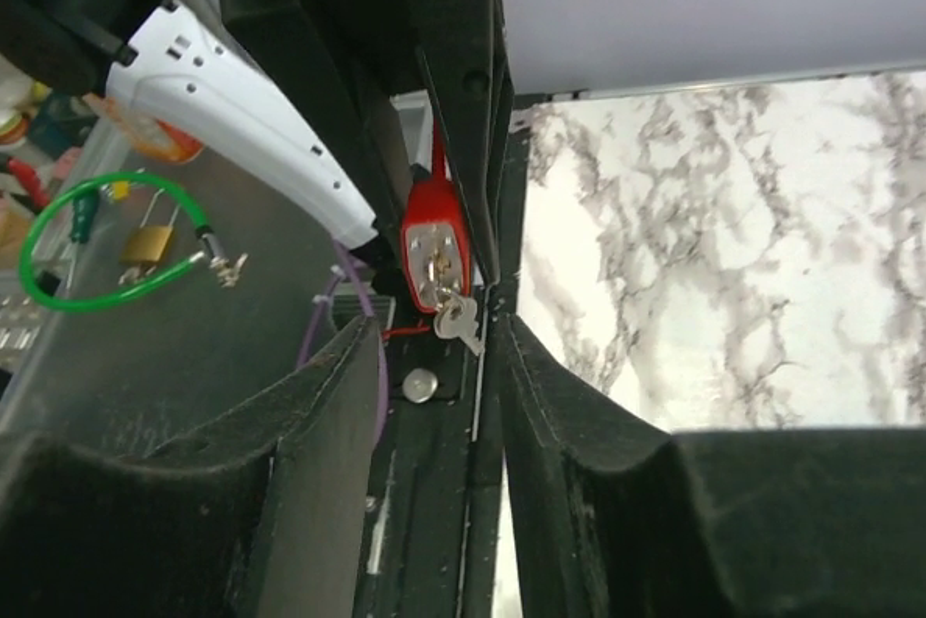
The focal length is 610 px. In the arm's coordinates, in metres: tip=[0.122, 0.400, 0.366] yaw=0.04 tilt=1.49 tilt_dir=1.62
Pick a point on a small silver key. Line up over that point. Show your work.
Small silver key: pixel (455, 322)
Where the gripper would land: (560, 556)
Gap right in the image ≈ -0.006 m
Gap up in the image ≈ 0.026 m
Image right, in the arm's axes = (cos(yaw), sin(yaw)) = (cos(0.04), sin(0.04)) = (0.999, 0.040)
Image up, in the arm's axes = (-sin(yaw), cos(yaw)) = (-0.040, 0.999)
Move = gap right × image right + gap up × image up = -0.006 × (0.999, 0.040) + 0.026 × (-0.040, 0.999) = (-0.007, 0.026) m
New position = tip + move = (0.122, 0.400) + (-0.007, 0.026) = (0.115, 0.426) m
Distance to move = √((-0.007)² + 0.026²) = 0.027 m
Lined up to begin with (within 0.02 m)? 0.027 ≥ 0.02, so no
